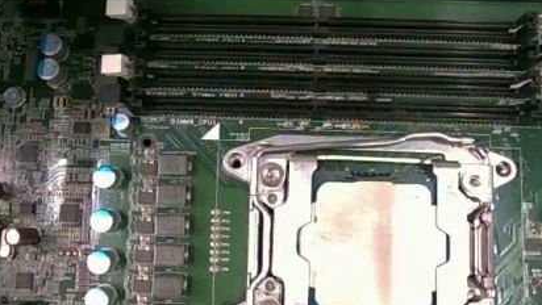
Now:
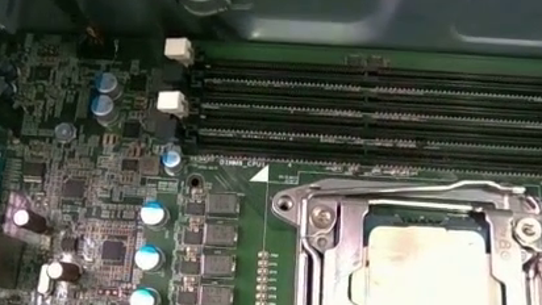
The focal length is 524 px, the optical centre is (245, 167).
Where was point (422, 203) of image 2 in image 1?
[372, 157]
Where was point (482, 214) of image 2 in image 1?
[430, 167]
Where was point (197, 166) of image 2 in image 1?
[149, 126]
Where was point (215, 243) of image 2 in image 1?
[167, 203]
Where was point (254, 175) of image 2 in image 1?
[205, 133]
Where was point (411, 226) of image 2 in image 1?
[359, 181]
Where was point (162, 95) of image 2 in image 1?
[105, 58]
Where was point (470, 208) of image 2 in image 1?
[418, 161]
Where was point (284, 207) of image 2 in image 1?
[236, 164]
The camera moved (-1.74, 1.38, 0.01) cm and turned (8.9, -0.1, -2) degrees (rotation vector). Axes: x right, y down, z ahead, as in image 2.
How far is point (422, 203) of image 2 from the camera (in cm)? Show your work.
In image 1: (372, 157)
Lens distortion: small
With the camera's turn undone = (372, 157) rotated by (-8.9, 0.1, 2) degrees = (373, 243)
Parallax in x = 373 - 422 = -49 px
Pixels from centre = 373 - 245 = 128 px
Depth = (focal length * move right - pixels from centre * move ahead) / parallax = (524 * (-1.74) - 128 * 0.01) / (-49) = (-911.76 - 1.28) / (-49) = -913.04 / (-49) = 18.6 cm
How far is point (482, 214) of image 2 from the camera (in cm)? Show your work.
In image 1: (430, 167)
Lens distortion: small
With the camera's turn undone = (430, 167) rotated by (-8.9, 0.1, 2) degrees = (432, 256)
Parallax in x = 432 - 482 = -50 px
Pixels from centre = 432 - 245 = 187 px
Depth = (focal length * move right - pixels from centre * move ahead) / parallax = (524 * (-1.74) - 187 * 0.01) / (-50) = (-911.76 - 1.87) / (-50) = -913.63 / (-50) = 18.3 cm
